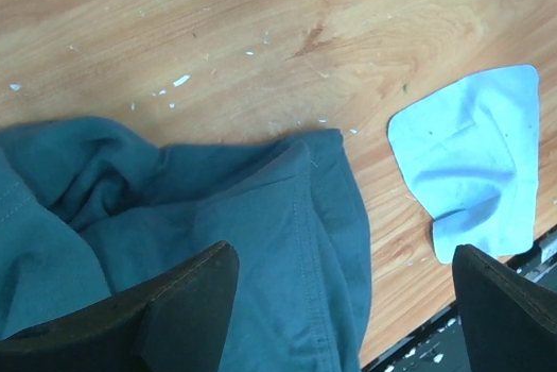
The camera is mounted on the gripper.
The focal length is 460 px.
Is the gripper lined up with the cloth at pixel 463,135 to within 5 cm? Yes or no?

No

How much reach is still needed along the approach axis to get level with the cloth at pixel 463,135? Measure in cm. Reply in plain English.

Approx. 14.4 cm.

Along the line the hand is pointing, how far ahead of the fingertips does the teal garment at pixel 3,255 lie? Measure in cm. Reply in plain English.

That'd be 0.7 cm.

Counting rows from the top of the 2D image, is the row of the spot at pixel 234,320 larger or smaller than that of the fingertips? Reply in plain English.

The row number is larger for the spot at pixel 234,320.

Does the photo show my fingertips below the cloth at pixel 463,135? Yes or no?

Yes.

